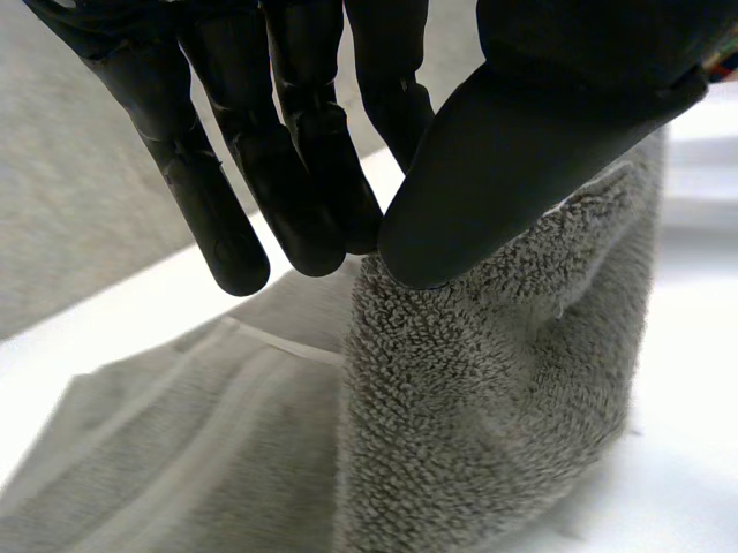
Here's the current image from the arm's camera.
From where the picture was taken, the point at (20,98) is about 22.0 in away.
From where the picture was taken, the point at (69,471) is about 14.4 in away.
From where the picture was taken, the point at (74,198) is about 24.4 in away.
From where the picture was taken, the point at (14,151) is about 22.4 in away.
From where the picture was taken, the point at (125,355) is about 19.8 in away.
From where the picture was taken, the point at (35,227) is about 23.6 in away.
